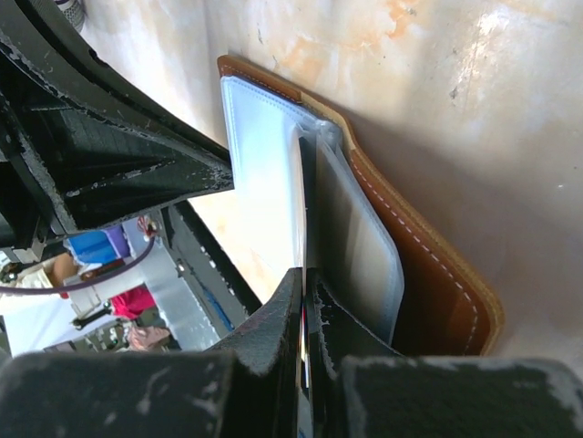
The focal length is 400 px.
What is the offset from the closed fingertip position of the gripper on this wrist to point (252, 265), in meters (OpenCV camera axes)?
(-0.030, 0.009, 0.109)

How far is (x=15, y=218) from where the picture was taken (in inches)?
6.39

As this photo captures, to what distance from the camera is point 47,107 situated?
0.483 ft

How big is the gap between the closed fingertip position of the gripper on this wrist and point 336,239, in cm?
2.6

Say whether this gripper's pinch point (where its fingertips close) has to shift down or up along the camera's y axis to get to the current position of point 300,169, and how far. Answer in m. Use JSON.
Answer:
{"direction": "up", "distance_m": 0.038}

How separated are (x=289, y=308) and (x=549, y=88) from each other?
75 millimetres

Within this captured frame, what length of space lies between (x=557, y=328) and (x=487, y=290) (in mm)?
17

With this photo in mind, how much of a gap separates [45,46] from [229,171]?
8.6 centimetres

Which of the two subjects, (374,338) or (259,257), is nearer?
(374,338)

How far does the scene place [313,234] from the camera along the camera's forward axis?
0.448ft

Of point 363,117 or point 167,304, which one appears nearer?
point 363,117

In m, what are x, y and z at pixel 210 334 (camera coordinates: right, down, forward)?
(-0.092, 0.133, 0.458)

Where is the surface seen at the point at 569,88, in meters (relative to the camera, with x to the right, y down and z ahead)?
(0.050, -0.024, 0.068)

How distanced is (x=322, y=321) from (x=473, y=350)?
4.2 centimetres

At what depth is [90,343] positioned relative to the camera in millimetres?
3290

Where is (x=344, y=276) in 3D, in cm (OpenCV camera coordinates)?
(1.8, 1.9, 13.0)

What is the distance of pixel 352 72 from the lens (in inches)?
4.48

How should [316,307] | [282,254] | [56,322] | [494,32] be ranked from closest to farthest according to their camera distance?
[494,32] → [316,307] → [282,254] → [56,322]

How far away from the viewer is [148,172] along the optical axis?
0.186 metres

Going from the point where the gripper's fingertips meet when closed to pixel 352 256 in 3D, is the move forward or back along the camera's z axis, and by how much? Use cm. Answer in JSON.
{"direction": "back", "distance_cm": 2.4}

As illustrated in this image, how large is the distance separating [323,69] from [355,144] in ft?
0.090

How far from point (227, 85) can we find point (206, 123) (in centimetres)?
7.6

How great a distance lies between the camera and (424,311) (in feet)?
0.366

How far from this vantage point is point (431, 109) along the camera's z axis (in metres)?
0.095

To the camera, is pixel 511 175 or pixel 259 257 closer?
pixel 511 175

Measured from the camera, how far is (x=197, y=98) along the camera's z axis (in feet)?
0.751

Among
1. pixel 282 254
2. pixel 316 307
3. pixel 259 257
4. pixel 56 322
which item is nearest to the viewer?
pixel 316 307
